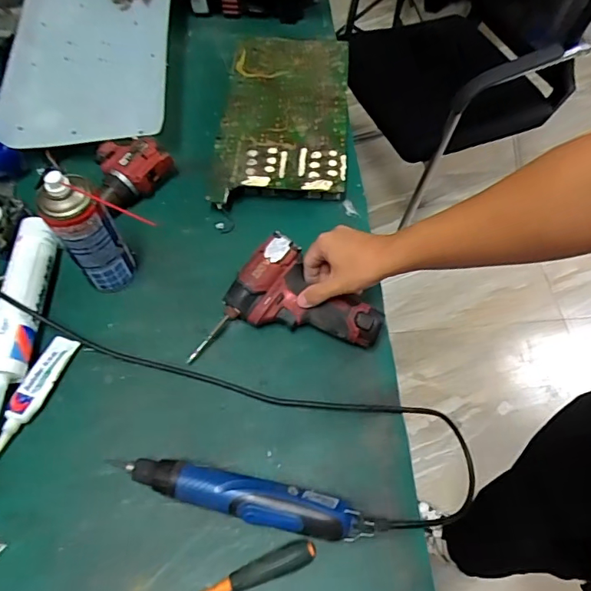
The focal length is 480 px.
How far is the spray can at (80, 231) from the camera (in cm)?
57.0
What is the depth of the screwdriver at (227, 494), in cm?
50.7
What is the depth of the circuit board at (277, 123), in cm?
76.5
